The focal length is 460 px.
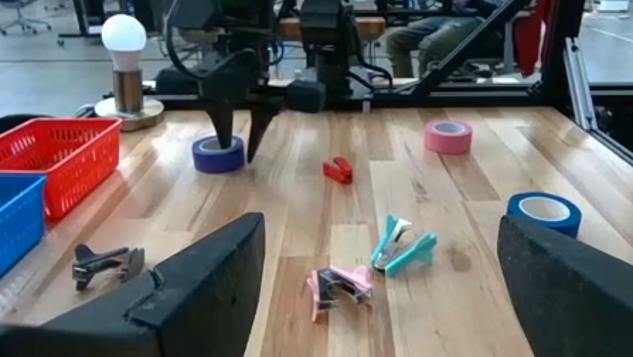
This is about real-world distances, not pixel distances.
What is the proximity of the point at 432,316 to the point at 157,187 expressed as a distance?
33.7cm

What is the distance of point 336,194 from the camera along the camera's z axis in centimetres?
49.5

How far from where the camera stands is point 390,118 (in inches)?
27.57

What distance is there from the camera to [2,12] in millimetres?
4800

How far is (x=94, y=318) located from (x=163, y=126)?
0.67 metres

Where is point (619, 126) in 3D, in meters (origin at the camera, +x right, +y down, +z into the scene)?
(0.487, -0.083, 0.703)

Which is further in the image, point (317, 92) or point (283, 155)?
point (283, 155)

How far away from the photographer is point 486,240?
40.8cm

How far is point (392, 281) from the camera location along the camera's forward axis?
0.36 m

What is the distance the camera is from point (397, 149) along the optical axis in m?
0.59

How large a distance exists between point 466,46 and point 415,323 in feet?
1.70

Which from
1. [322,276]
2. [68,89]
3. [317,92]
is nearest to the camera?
[322,276]

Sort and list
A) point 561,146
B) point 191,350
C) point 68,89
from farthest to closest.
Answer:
1. point 68,89
2. point 561,146
3. point 191,350

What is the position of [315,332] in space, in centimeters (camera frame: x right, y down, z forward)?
(0.0, 10.6, 32.2)

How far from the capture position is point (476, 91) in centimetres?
74.4

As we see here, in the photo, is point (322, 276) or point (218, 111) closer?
point (322, 276)

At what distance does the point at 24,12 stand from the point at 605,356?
19.474 feet

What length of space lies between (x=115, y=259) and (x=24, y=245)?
9.4cm

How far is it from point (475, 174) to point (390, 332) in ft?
0.88

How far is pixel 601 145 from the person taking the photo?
0.58 m

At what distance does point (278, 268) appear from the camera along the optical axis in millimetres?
387

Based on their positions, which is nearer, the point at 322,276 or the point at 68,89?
the point at 322,276

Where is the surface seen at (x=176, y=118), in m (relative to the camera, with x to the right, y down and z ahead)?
(-0.217, -0.094, 0.727)
